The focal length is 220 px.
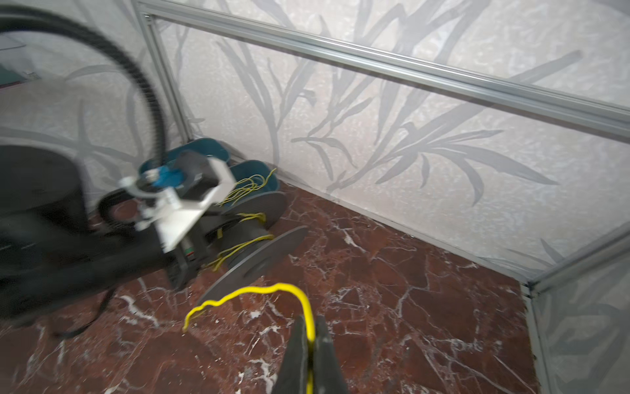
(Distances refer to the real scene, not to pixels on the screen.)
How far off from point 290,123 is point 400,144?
1.003ft

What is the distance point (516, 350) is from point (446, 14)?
634 millimetres

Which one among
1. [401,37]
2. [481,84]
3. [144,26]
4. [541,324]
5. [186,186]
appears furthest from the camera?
[144,26]

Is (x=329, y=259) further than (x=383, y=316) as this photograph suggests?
Yes

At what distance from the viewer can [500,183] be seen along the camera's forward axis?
495mm

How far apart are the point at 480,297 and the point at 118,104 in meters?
1.087

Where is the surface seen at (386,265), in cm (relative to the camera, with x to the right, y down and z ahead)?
(20.7, 16.3, 57.5)

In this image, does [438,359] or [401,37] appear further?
[438,359]

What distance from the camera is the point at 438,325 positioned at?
0.491 m

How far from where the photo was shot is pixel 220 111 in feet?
2.417

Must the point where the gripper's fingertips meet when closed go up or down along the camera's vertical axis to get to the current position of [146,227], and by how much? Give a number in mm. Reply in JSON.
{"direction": "up", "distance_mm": 24}

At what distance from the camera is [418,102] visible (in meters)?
0.470

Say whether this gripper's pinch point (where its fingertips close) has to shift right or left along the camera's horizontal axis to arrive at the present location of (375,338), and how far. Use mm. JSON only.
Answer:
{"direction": "right", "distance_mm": 146}

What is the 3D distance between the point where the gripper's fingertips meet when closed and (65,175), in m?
0.179

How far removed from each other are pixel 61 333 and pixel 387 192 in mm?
785

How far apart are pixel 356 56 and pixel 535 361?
2.268 feet

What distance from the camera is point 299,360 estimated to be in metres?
0.068

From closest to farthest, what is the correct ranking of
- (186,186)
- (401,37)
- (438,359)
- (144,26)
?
(186,186) → (401,37) → (438,359) → (144,26)

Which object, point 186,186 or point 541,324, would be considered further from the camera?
point 541,324

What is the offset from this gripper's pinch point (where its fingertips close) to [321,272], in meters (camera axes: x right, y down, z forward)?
(0.036, 0.121, 0.457)

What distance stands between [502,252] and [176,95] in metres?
1.097

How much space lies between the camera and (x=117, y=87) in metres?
0.631

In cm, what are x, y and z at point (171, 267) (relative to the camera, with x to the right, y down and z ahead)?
(-14.7, 7.0, 24.1)

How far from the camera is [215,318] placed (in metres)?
0.469

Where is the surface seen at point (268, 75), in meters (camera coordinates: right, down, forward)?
(-0.102, -0.303, 0.583)

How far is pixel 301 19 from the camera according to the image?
46.9cm

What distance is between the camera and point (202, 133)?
2.783 feet
